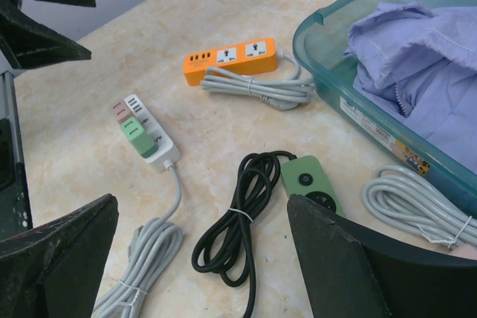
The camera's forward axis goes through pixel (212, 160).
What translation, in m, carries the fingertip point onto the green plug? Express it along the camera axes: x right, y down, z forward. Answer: (-0.091, -0.049, 0.231)
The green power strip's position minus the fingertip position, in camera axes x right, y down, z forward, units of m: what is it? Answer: (0.110, 0.000, 0.180)
